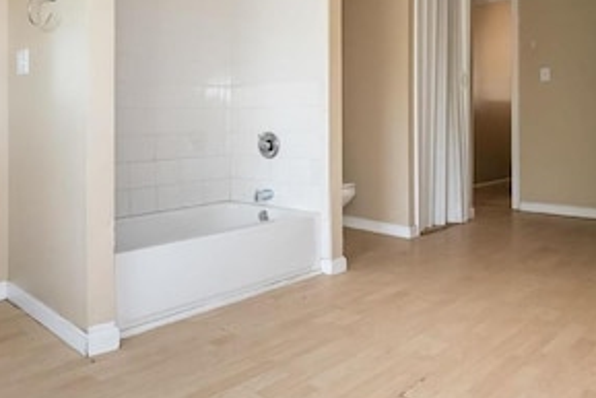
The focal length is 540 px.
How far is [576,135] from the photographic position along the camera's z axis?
5.48m

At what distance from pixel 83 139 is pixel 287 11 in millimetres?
1788

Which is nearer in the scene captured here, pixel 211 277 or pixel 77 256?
pixel 77 256

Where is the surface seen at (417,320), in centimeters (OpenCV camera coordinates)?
(49, 52, 270)

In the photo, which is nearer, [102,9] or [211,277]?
[102,9]

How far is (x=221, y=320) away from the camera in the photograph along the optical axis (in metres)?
2.52

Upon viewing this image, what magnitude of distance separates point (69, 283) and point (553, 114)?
483 cm

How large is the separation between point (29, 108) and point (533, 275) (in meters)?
2.96

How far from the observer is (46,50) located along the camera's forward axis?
213cm

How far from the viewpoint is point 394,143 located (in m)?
4.31

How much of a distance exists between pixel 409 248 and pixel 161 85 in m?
2.03

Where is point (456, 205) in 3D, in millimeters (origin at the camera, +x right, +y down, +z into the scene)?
(1241, 5, 4954)

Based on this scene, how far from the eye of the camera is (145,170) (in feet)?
10.6

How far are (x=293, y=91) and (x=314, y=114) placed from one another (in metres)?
0.22

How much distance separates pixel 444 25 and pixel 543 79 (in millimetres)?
1484

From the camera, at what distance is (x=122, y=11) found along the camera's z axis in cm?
295

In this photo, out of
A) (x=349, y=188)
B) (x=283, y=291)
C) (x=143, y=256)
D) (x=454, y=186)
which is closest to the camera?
(x=143, y=256)

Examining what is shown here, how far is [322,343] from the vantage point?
7.77 ft

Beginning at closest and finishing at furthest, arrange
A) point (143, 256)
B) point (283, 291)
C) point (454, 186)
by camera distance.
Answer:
1. point (143, 256)
2. point (283, 291)
3. point (454, 186)

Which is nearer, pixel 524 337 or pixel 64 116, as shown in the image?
pixel 64 116

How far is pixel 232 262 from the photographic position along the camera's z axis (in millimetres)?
2734

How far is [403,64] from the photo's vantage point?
418 centimetres

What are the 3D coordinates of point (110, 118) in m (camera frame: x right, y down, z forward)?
(-0.76, -0.32, 2.03)
